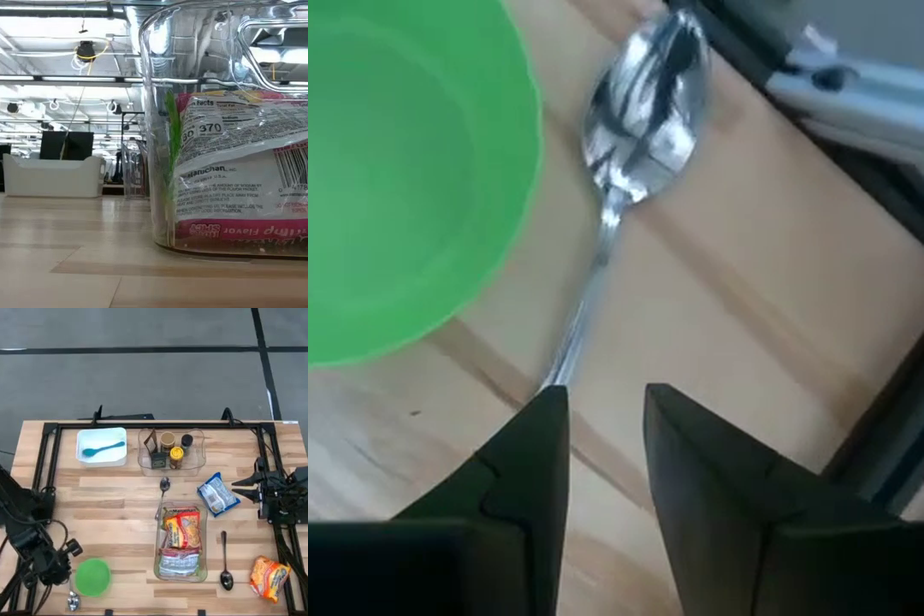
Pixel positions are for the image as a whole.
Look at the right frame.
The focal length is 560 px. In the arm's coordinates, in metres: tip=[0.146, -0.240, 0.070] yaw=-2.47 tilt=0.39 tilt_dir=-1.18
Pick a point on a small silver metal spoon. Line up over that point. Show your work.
Small silver metal spoon: pixel (623, 172)
Going straight down, the gripper lands at: (566, 375)
Gap right in the image ≈ 0.017 m
Gap up in the image ≈ 0.066 m
Image right, in the arm's axes = (cos(yaw), sin(yaw)) = (cos(-2.47), sin(-2.47)) = (-0.783, -0.622)
Image up, in the arm's axes = (-sin(yaw), cos(yaw)) = (0.622, -0.783)
Move = gap right * image right + gap up * image up = 0.017 * (-0.783, -0.622) + 0.066 * (0.622, -0.783) = (0.028, -0.062) m
Target = tip + move = (0.146, -0.240) + (0.028, -0.062) = (0.174, -0.302) m
Length of the move = sqrt(0.028^2 + (-0.062)^2) = 0.068 m
Lined up before moving (within 0.02 m)? 0.068 >= 0.02, so no
